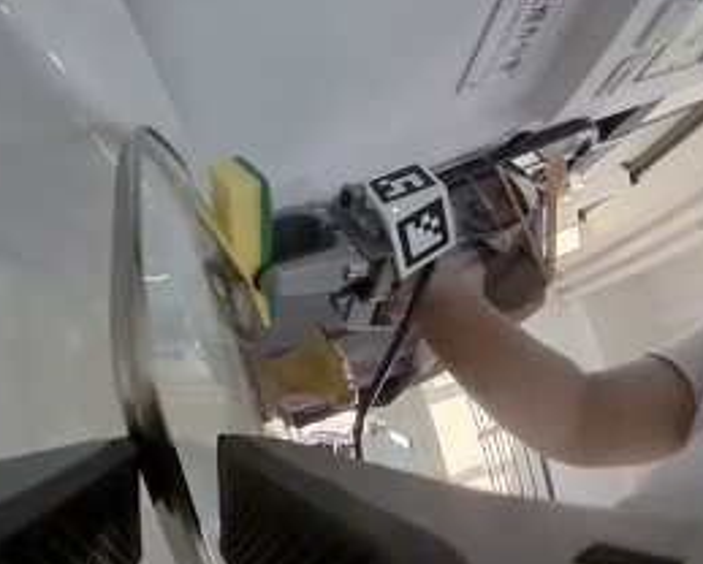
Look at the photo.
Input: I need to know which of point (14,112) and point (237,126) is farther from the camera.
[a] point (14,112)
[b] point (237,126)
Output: [b]
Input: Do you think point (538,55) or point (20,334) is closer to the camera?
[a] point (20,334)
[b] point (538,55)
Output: [a]
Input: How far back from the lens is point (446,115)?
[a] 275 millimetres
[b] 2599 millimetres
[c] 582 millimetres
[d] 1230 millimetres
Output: [c]
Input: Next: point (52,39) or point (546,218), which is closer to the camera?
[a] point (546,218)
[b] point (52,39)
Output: [b]
